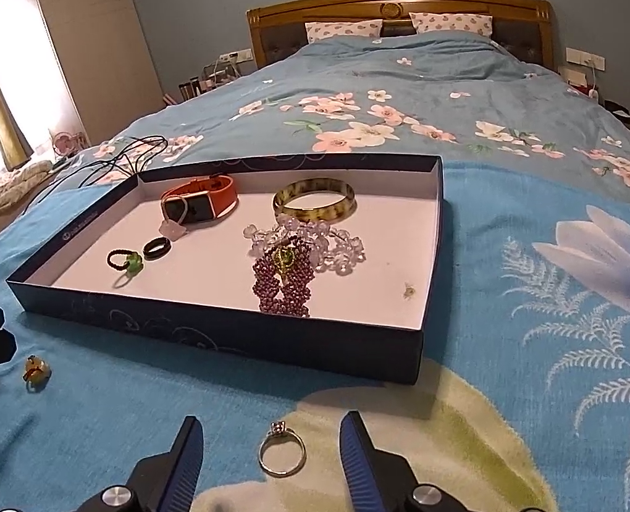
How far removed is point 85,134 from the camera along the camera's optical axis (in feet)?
6.977

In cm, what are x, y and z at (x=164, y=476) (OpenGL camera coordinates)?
(-3.6, -5.3, -7.5)

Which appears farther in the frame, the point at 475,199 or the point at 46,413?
the point at 475,199

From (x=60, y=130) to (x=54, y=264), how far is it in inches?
102.68

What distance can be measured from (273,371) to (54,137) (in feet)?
9.271

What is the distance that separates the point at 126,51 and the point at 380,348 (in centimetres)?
303.8

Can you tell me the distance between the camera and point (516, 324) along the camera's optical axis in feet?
0.553

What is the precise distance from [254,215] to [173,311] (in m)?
0.139

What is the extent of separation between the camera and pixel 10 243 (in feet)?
1.264

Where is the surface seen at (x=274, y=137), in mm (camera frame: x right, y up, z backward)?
(-62, 199, -610)

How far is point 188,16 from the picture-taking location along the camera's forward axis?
2256 mm

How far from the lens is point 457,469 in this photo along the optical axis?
0.113m

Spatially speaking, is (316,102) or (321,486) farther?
(316,102)

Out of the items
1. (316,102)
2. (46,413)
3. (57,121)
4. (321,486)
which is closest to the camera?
(321,486)

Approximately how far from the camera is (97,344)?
0.640 feet

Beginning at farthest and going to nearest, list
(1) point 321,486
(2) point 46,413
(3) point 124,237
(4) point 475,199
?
1. (3) point 124,237
2. (4) point 475,199
3. (2) point 46,413
4. (1) point 321,486

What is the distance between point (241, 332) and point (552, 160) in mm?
640

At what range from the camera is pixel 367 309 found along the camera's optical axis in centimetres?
18.9

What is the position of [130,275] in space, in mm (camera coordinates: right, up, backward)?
(-133, -10, -253)

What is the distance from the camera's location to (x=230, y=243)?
0.262m

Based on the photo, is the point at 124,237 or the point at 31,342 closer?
the point at 31,342

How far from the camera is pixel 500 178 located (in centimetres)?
28.9

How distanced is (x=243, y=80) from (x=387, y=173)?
157.2 centimetres
